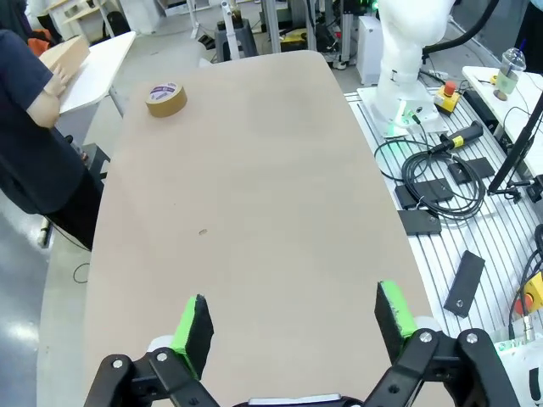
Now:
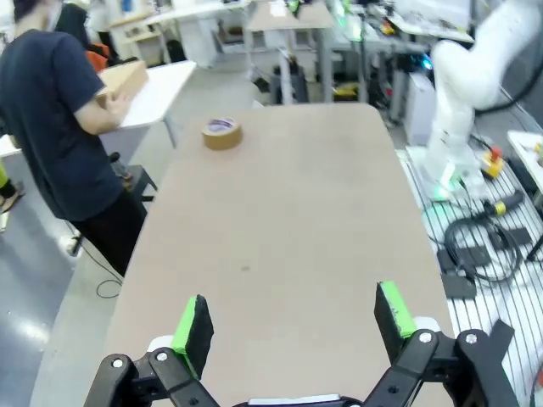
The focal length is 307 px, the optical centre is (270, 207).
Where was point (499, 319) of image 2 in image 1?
[467, 250]
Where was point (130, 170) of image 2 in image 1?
[85, 151]
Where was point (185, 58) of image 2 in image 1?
[128, 27]
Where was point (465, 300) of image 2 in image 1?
[430, 235]
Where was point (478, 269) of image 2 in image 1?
[441, 203]
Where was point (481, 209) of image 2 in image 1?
[438, 143]
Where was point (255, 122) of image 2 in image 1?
[199, 82]
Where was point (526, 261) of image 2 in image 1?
[489, 191]
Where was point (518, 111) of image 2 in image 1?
[474, 45]
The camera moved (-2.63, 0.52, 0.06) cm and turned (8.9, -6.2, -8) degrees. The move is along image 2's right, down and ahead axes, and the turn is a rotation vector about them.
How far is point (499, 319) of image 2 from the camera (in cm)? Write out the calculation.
Same point in image 1: (467, 250)
Lens distortion: too large to triangulate
Estimated depth ≈ 52.3 cm
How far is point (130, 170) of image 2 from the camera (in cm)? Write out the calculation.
Same point in image 1: (85, 151)
Lens distortion: too large to triangulate
Estimated depth ≈ 160.3 cm
